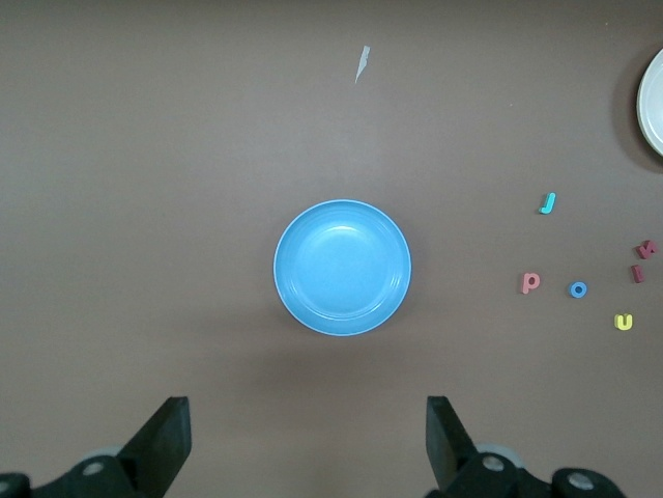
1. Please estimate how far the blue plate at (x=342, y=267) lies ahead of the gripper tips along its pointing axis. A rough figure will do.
17 in.
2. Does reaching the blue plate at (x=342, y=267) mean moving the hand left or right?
Right.
